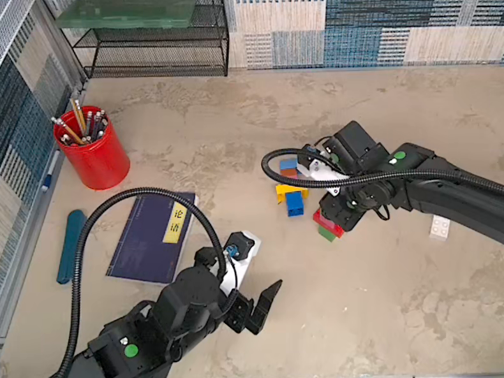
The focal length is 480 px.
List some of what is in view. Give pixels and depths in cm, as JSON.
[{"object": "red long lego brick", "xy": [339, 232], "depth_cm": 92.4}, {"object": "black wire shelf rack", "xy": [178, 30], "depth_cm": 117.5}, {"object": "red pencil cup", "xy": [85, 134], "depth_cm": 97.0}]
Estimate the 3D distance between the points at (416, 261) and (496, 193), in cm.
41.0
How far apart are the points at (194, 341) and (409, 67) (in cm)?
87.9
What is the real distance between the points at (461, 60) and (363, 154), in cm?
70.4
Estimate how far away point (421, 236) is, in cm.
94.6
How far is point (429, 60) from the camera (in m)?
1.261
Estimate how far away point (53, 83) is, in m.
1.162
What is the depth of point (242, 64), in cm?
125.5
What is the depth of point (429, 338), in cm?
83.3
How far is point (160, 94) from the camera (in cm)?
119.7
